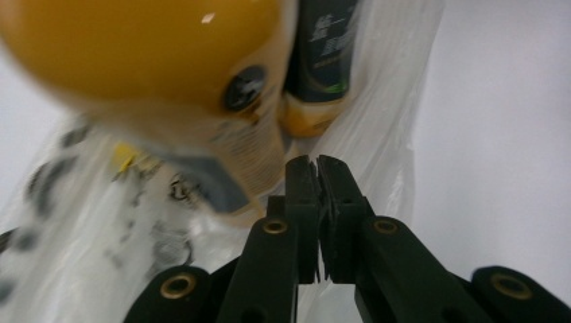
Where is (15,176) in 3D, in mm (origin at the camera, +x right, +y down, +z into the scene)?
(-168, 9, 180)

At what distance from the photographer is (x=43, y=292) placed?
0.162 meters

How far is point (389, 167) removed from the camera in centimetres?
18.1

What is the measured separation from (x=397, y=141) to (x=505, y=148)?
0.065 metres

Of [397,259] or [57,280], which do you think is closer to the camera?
[397,259]

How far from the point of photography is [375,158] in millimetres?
183

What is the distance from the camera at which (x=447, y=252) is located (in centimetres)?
15.8

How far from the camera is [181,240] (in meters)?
0.170

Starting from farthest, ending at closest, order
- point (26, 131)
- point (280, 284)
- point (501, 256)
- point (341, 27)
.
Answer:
1. point (26, 131)
2. point (501, 256)
3. point (341, 27)
4. point (280, 284)

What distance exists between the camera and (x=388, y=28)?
21.7cm

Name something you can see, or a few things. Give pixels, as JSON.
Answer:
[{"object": "bag film", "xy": [387, 100]}]

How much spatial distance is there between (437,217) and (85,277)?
0.202 meters

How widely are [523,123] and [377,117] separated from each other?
9.2cm

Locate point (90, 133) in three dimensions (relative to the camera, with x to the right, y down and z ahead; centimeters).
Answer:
(-12.8, -1.8, 19.1)

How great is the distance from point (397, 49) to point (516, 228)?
0.137 m

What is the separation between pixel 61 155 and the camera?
0.186 meters

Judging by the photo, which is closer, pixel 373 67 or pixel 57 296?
pixel 57 296

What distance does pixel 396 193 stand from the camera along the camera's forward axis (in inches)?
6.88
